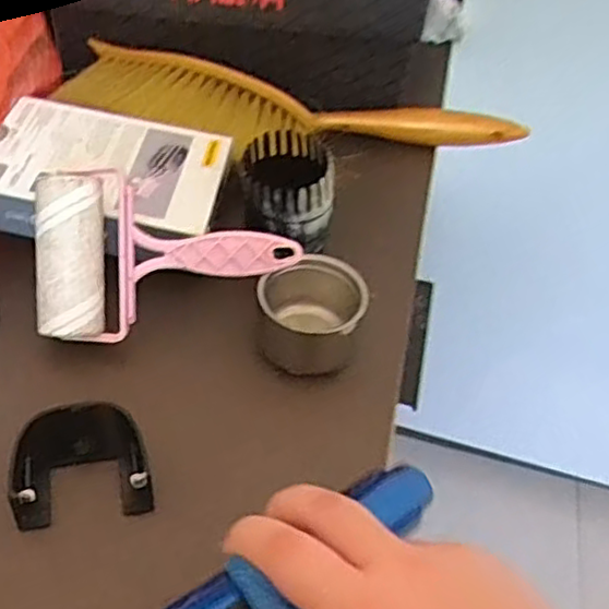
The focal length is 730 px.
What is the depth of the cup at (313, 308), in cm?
46.7
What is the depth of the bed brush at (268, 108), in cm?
60.2
